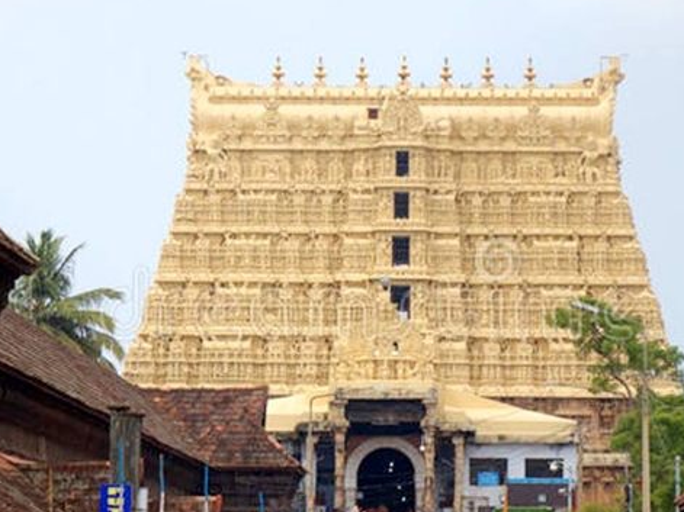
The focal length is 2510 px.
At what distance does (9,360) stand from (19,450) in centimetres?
283

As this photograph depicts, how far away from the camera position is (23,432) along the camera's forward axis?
37844mm

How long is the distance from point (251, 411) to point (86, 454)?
1799 centimetres

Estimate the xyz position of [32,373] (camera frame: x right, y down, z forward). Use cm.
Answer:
(-453, 172, 3681)

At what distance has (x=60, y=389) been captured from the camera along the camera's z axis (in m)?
38.9

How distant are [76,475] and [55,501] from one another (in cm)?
53

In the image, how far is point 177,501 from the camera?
130ft

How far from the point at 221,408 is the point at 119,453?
35694 millimetres

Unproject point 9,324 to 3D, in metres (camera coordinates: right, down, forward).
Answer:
(-5.52, 1.13, 41.77)

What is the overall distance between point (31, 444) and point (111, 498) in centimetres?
1242

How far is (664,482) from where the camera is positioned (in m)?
74.8

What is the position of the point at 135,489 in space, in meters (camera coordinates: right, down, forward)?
(-2.17, 2.46, 26.43)

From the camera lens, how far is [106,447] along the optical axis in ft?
153

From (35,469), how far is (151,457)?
14.0 meters

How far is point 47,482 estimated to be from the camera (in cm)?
3374

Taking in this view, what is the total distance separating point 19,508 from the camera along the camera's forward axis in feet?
101

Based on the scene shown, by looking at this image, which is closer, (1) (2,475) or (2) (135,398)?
(1) (2,475)

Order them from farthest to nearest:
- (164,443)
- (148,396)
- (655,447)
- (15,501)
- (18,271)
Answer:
(655,447) > (148,396) > (164,443) > (15,501) > (18,271)

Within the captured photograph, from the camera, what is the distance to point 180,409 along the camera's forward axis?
61.0 m

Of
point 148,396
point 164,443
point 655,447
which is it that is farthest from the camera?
point 655,447

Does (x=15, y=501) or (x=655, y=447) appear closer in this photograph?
(x=15, y=501)

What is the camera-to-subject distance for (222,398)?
203 feet

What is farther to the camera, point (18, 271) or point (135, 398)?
point (135, 398)
